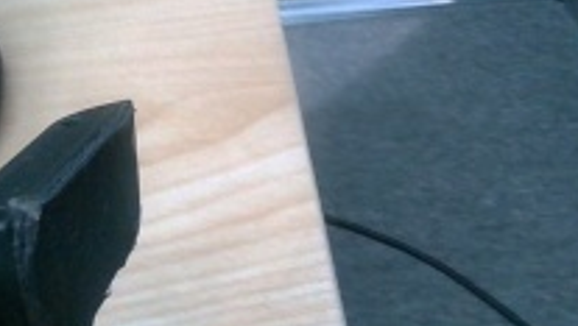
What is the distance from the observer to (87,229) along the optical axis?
0.263 ft

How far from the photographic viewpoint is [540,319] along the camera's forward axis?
75.7cm

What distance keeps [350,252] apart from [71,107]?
0.687 metres

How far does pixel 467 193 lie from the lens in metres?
0.898

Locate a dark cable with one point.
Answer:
(506, 313)

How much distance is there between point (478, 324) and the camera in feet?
2.488

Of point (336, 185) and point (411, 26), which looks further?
point (411, 26)

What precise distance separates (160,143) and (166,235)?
3.4 cm

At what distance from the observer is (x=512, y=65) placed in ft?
3.603

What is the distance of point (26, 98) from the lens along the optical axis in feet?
0.659

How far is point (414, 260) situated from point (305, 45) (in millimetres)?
523

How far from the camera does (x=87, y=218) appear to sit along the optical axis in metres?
0.080

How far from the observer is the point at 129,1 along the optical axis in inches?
9.42

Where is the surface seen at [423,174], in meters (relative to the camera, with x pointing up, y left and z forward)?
(-0.016, -0.207, 0.934)

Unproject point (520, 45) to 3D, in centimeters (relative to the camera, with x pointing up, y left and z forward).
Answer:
(22.5, -44.5, 113.6)

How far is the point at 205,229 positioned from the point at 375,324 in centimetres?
65.3

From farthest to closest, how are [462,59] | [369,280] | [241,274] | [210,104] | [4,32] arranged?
[462,59]
[369,280]
[4,32]
[210,104]
[241,274]

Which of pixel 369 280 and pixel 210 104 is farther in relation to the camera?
pixel 369 280
